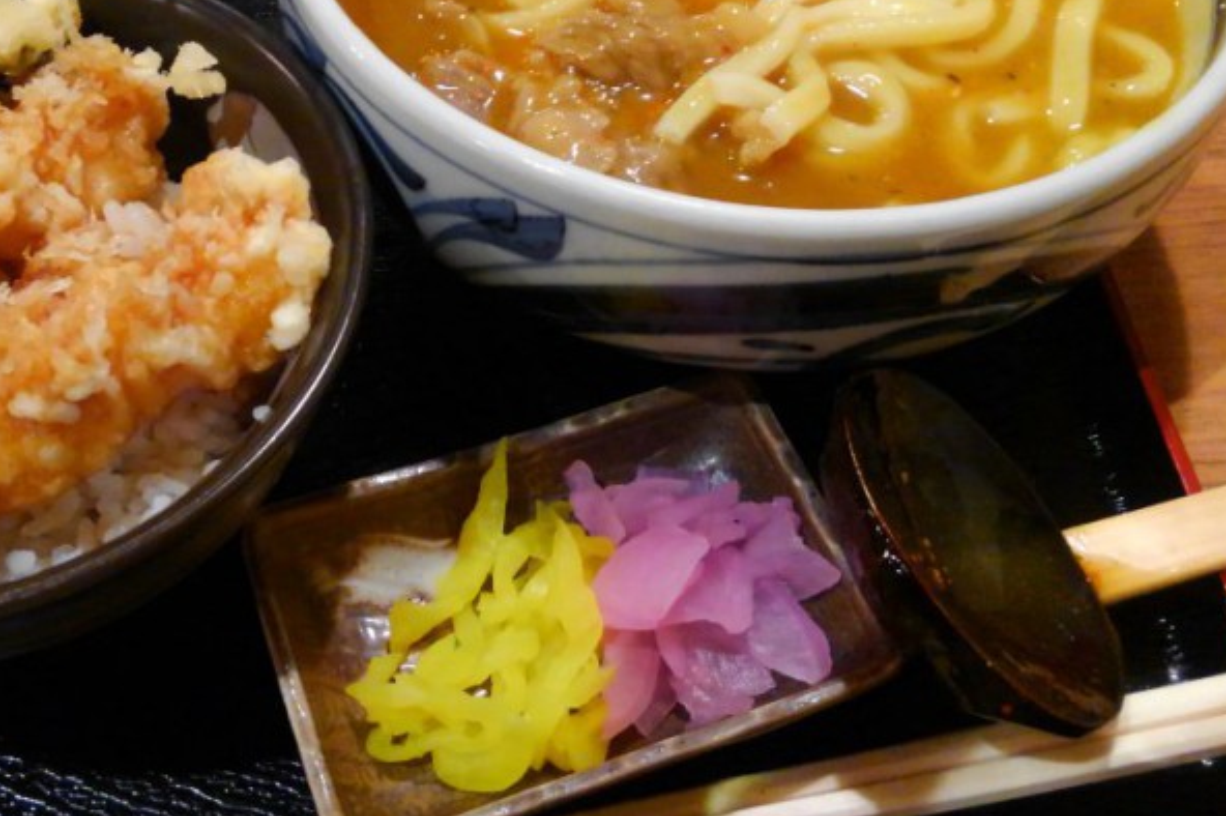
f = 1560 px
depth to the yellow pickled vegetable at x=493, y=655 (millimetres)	261
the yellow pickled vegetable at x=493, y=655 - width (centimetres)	4
